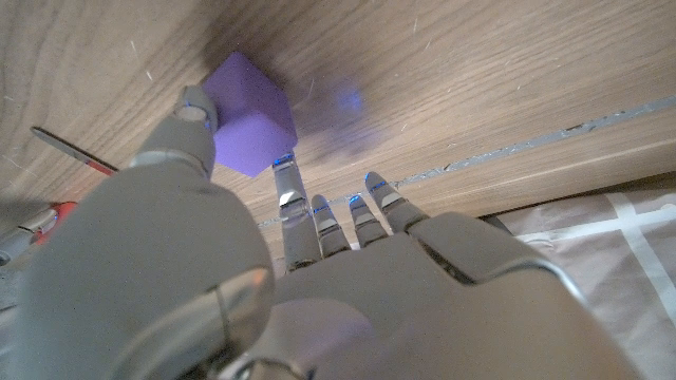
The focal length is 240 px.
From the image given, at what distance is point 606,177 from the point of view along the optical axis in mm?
331

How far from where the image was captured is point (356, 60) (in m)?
0.141

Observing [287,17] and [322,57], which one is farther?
[322,57]

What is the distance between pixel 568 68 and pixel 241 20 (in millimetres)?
207

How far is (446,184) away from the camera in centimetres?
31.0

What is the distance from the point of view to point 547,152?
256 millimetres

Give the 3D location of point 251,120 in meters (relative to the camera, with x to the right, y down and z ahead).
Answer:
(-0.039, -0.033, 0.115)

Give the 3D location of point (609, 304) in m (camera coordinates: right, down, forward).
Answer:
(0.394, 0.142, 0.337)

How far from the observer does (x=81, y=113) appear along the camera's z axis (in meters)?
0.161

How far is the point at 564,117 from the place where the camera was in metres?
0.204

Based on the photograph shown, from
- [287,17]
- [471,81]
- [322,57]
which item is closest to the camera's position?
[287,17]

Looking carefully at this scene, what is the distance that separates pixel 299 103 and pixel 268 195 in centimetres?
15.8

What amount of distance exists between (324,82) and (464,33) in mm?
83

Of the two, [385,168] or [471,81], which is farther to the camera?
[385,168]

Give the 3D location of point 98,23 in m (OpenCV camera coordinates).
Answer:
(-0.112, -0.076, 0.113)

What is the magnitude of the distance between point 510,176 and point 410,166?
150 millimetres

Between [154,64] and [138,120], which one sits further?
[138,120]

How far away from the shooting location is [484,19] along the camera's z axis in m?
0.126

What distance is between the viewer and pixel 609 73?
0.540ft

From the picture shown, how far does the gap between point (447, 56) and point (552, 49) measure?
0.214ft

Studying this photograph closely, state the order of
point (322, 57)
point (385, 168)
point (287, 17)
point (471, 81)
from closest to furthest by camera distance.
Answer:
point (287, 17) → point (322, 57) → point (471, 81) → point (385, 168)

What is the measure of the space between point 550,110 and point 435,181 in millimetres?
125

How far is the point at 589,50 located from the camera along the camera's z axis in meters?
0.147
